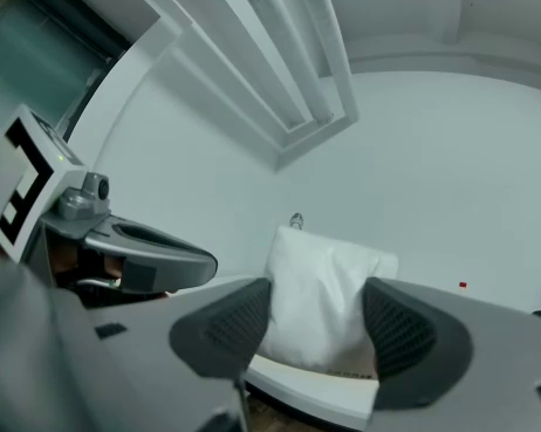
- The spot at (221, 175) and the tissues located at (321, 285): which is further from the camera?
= spot at (221, 175)
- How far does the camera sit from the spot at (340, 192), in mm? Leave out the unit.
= 923
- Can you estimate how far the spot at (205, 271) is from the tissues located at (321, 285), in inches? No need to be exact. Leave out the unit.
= 4
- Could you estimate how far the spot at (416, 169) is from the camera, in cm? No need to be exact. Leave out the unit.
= 69
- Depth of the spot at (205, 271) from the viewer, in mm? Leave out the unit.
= 153
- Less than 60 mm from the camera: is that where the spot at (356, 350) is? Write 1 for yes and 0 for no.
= 0
